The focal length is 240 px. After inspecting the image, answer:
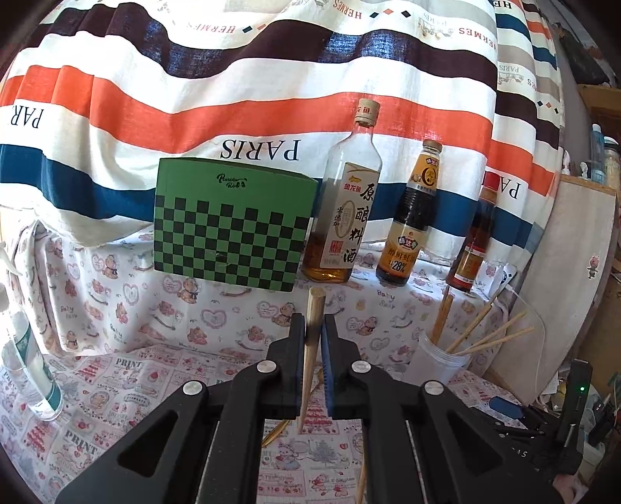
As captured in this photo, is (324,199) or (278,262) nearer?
(278,262)

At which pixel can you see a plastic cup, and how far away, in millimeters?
(435, 361), 297 millimeters

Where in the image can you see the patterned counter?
(117,388)

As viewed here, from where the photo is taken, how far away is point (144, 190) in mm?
271

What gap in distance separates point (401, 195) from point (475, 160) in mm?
141

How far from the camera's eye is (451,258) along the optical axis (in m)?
0.351

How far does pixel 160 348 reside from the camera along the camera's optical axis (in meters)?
0.302

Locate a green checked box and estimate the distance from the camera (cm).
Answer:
(229,225), 24.1 cm

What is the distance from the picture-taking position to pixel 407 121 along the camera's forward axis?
0.307m

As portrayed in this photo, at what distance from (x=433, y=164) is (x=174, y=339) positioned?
47.7cm

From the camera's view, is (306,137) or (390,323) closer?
(306,137)

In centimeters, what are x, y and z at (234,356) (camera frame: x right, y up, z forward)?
(-11.2, -14.5, 32.3)

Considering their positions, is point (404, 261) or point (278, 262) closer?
point (278, 262)

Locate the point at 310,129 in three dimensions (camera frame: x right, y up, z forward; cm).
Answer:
(0.2, 19.0, 31.3)

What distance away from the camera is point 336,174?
10.99 inches

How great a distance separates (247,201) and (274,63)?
0.197m

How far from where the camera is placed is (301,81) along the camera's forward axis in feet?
0.926

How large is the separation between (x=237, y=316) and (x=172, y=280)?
10.1 centimetres

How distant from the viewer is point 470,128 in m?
0.268

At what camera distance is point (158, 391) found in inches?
9.06
